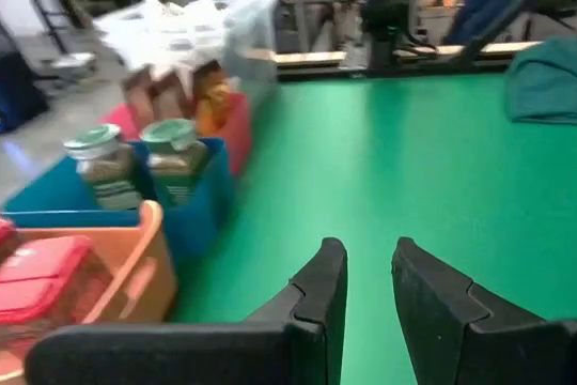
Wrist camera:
how far ahead along the gripper direction is the green-lidded jar at (178,154)
In centimeters, please.
~21.2 cm
distance left right from fingers to the green-lidded jar at (178,154)? In centimeters, please.
15.4 cm to the left
